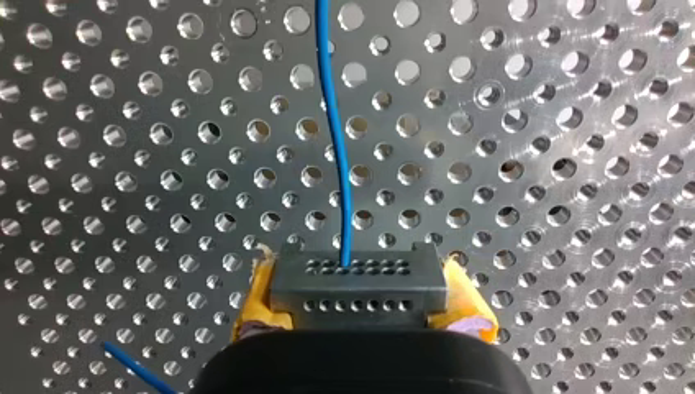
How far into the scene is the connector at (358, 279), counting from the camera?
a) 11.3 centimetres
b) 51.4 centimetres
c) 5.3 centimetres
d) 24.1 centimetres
a)
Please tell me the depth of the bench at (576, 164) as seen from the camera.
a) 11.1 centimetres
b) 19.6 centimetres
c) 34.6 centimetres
b)
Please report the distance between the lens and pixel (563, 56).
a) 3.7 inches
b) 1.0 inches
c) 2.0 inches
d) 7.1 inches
d)
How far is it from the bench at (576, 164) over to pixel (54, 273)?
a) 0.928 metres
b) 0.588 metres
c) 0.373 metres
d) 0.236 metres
d)
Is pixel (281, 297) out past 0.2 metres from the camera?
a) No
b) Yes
a)
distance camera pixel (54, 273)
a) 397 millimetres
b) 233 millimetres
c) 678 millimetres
b)
